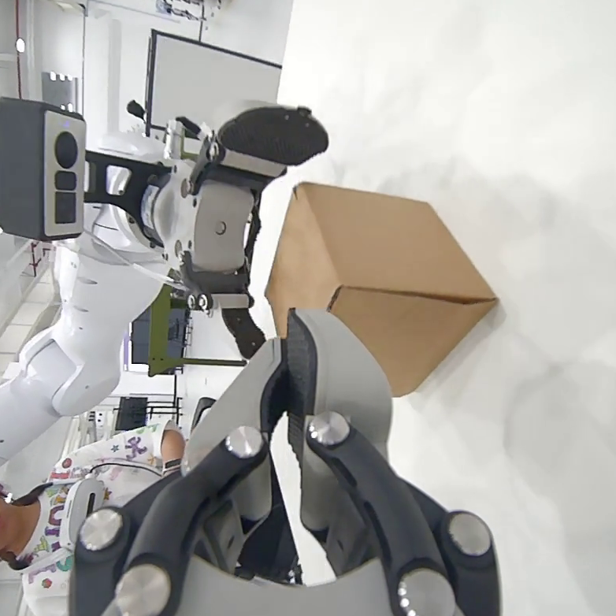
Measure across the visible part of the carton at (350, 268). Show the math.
True size ≈ 11.2 cm
Edges: (281, 232), (470, 330)
Size in the image = √((470 − 281)² + (330 − 232)²) = 213 px
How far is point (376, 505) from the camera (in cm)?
7.2
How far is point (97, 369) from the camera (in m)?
0.472
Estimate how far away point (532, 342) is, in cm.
15.7
